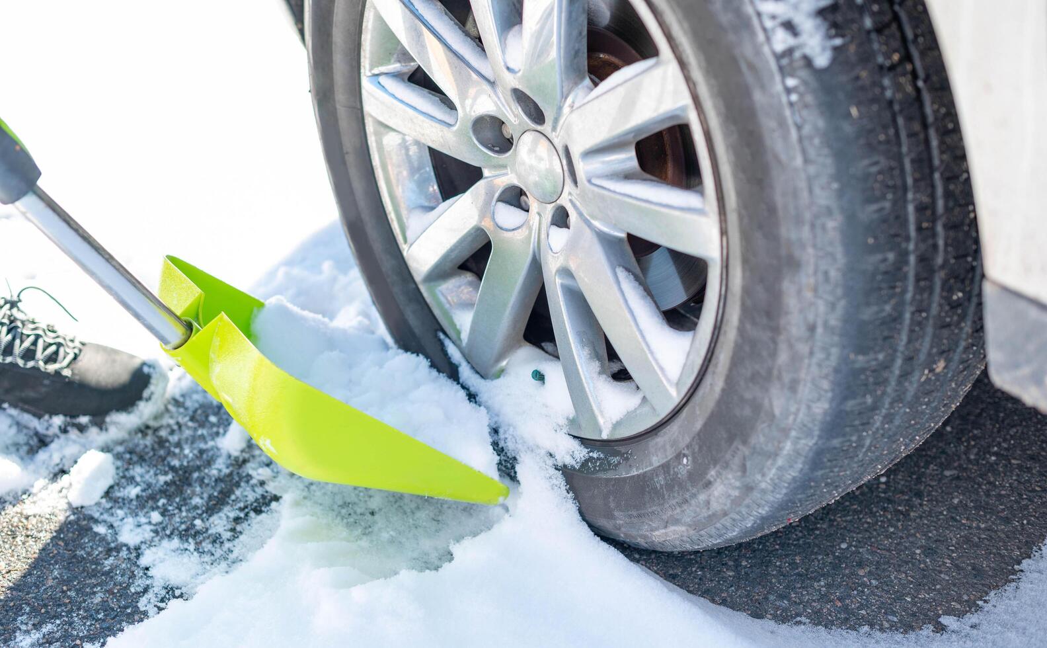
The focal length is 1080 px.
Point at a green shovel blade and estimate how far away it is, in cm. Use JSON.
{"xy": [299, 404], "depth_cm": 101.5}
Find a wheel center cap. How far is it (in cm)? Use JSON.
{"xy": [538, 166], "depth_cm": 97.8}
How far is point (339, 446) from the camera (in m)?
1.028
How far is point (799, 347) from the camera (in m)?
0.769
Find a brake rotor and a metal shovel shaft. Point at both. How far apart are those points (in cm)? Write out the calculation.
Brake rotor: at (659, 164), depth ≈ 96.4 cm
Metal shovel shaft: at (104, 268), depth ≈ 104.1 cm
Difference across the image ≈ 53.2 cm
Depth difference = 104.1 - 96.4 = 7.7 cm
Distance = √(difference across the image² + depth difference²) = √(53.2² + 7.7²) = 53.8 cm
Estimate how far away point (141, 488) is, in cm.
119.1
